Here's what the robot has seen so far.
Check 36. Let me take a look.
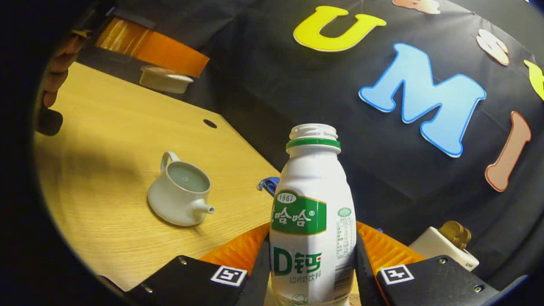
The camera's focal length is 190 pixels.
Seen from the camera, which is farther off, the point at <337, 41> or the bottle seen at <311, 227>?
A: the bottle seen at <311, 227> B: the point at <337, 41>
B
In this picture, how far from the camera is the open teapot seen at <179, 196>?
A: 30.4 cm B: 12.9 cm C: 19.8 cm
C
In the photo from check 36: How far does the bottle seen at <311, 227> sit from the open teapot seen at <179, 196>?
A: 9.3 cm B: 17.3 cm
B
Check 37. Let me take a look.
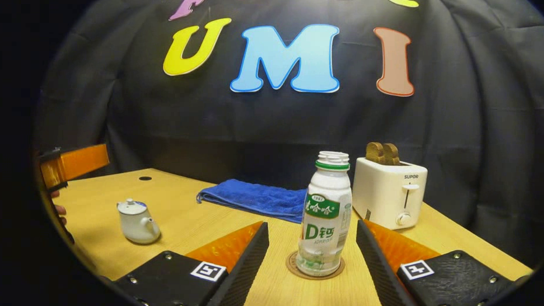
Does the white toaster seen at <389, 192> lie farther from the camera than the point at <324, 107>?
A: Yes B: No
B
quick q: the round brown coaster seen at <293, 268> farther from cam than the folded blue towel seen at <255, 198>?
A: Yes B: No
B
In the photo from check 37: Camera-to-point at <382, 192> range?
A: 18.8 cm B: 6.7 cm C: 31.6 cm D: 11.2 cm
C
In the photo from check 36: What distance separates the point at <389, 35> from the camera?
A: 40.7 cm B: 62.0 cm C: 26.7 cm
A
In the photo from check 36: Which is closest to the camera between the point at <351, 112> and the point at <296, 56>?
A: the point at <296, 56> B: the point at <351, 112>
B
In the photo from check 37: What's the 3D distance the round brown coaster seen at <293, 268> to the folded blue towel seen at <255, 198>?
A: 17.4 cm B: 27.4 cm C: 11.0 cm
B
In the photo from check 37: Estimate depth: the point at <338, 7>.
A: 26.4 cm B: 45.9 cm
B
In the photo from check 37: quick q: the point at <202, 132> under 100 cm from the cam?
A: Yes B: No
A
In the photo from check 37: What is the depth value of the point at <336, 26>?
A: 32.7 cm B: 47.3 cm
B
